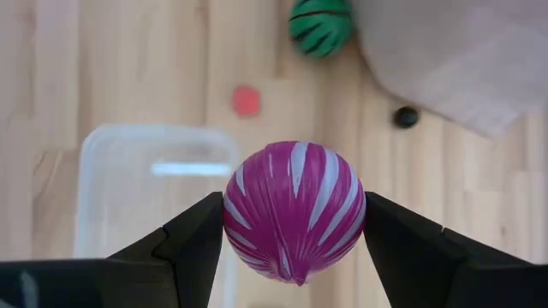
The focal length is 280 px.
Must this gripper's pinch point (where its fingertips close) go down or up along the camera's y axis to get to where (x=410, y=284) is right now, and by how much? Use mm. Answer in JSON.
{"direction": "down", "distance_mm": 17}

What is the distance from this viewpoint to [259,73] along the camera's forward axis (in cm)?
29.8

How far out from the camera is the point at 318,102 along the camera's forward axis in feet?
0.980

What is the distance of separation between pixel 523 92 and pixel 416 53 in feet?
0.327

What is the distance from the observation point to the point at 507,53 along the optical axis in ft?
0.643

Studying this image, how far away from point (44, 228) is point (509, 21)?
0.440m

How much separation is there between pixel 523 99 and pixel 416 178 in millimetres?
114

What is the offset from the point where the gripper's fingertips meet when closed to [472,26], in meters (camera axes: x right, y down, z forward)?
(0.123, -0.106, 0.077)

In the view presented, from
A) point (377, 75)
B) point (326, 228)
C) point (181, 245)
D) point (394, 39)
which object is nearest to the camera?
point (181, 245)

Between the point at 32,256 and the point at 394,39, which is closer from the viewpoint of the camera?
the point at 394,39

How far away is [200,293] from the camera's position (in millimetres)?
78

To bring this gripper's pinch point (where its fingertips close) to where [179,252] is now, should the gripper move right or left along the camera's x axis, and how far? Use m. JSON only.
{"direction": "left", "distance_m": 0.032}

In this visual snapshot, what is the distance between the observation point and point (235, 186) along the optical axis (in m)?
0.095

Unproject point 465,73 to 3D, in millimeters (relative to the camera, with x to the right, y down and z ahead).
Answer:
(156, -68, 224)

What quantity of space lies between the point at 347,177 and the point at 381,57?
0.208 metres

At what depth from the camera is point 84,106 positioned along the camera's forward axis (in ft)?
0.965

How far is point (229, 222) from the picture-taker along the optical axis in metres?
0.094

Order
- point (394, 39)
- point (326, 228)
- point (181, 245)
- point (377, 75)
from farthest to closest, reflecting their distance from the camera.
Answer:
point (377, 75)
point (394, 39)
point (326, 228)
point (181, 245)

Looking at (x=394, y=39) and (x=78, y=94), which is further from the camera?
(x=78, y=94)

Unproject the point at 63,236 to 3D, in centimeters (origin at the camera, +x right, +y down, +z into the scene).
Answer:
(-22.2, 8.5, 29.2)

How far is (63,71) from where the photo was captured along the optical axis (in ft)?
0.966

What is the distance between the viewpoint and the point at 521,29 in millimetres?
178

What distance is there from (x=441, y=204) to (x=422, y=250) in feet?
0.892

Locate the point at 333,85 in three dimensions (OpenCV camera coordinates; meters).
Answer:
(0.065, -0.076, 0.299)

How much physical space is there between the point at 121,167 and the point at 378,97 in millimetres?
285

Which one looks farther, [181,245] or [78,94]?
[78,94]

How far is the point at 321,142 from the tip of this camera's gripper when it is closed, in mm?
196
